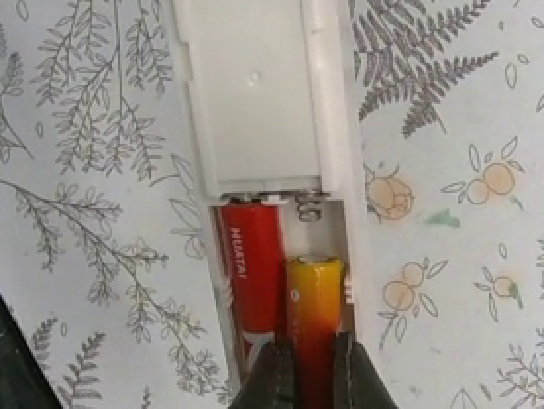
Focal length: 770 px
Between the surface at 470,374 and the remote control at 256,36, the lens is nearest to the remote control at 256,36.
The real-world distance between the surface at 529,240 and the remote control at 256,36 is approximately 8.2 inches.
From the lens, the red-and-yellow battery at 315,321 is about 5.5 inches away.
